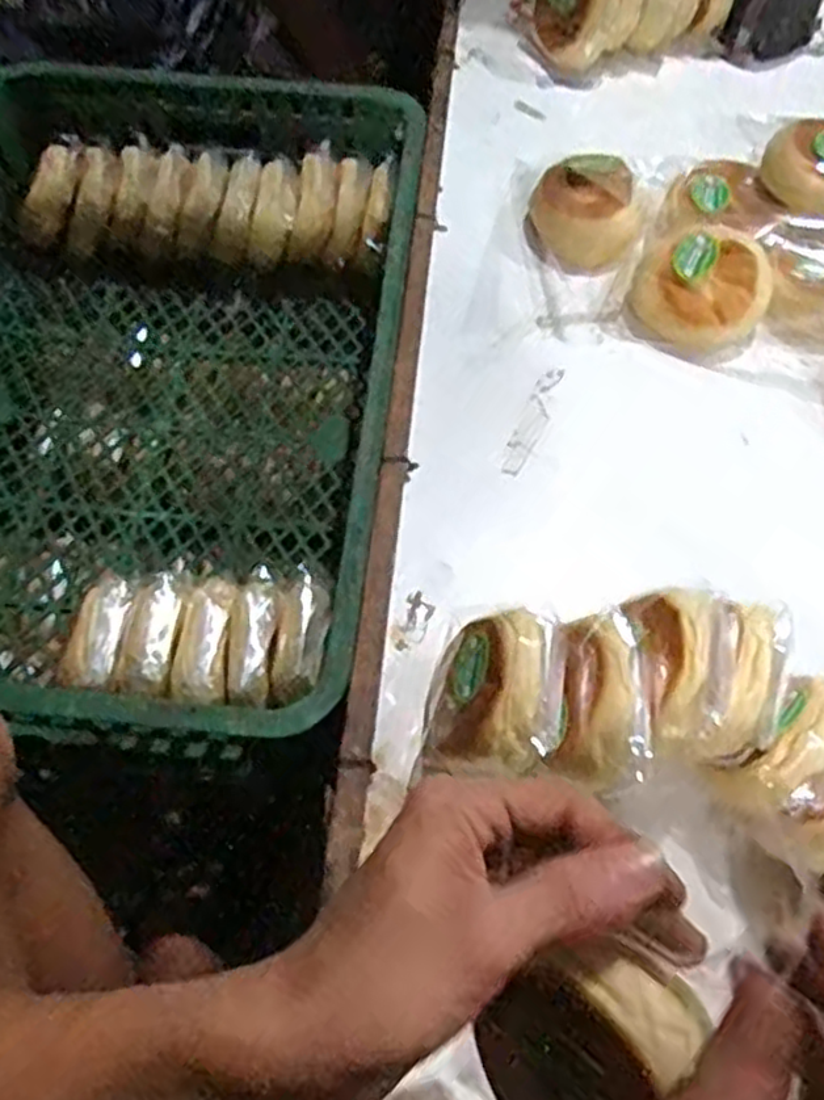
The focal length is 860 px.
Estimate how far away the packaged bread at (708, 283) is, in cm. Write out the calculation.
Endpoints: (628, 291), (773, 290)
Real span: about 10.7 cm
Apparent span = sqrt((773 - 628)^2 + (291 - 290)^2) = 145 px
Depth = focal length * real span / apparent span = 860 * 10.7 / 145 = 63.5 cm
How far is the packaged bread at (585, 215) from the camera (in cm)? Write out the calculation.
Endpoints: (584, 155), (584, 275)
Real span: about 9.5 cm
Apparent span = 275 - 155 = 120 px
Depth = focal length * real span / apparent span = 860 * 9.5 / 120 = 68.1 cm
